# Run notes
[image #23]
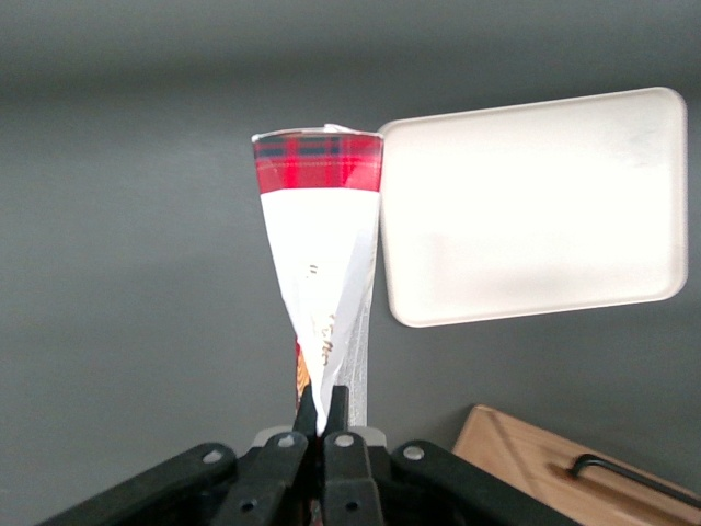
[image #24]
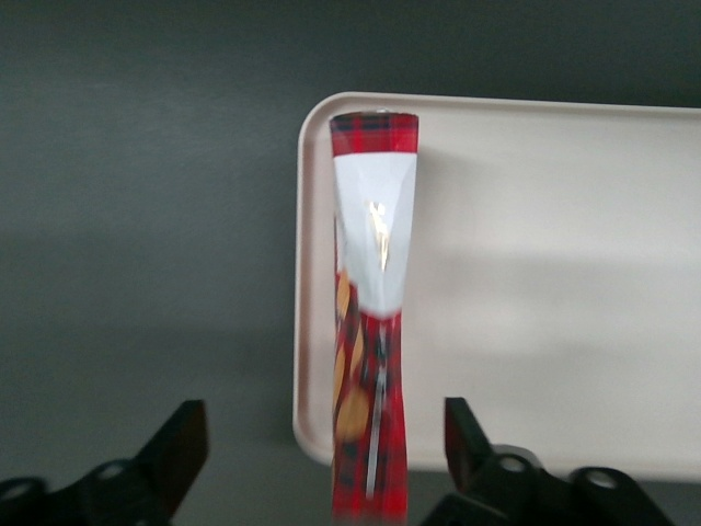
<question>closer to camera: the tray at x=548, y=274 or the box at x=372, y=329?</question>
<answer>the box</answer>
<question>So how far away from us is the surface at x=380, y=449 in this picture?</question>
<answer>21.0 cm</answer>
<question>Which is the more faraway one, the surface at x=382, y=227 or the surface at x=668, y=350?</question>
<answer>the surface at x=668, y=350</answer>
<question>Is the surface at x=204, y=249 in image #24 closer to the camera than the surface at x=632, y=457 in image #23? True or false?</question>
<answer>true</answer>
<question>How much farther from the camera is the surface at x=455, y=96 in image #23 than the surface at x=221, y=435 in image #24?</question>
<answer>19.2 cm</answer>
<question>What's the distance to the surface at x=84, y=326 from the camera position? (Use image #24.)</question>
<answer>31.4 cm</answer>
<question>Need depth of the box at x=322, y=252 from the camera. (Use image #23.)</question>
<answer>14.3 cm</answer>
